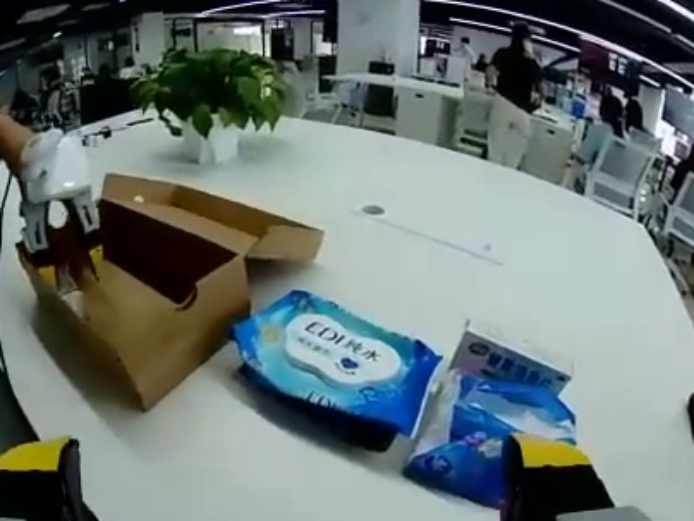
Prompt: I want the one farther from the camera, the spot at pixel (279, 43) or the spot at pixel (356, 269). Tell me briefly.
Response: I'd go with the spot at pixel (279, 43).

Prompt: Is the spot at pixel (536, 281) nearer to the camera than the spot at pixel (450, 121), or the other way round? Tell me briefly.
Response: The spot at pixel (536, 281) is closest.

Prompt: How much distance lies between the spot at pixel (38, 310) and the spot at pixel (279, 43), point to point? Tell me briefly.
Response: They're about 253.4 inches apart.

Prompt: Find the distance between the spot at pixel (131, 275) and the camera. Tell me briefly.
Response: I'd say 16.9 inches.

Prompt: Tell me the distance between the spot at pixel (356, 269) and the spot at pixel (536, 281). Tell me briefly.
Response: Just about 11.2 inches.

Prompt: Does the spot at pixel (38, 310) appear deeper in the image than the spot at pixel (114, 514)? Answer yes or no.
Response: Yes

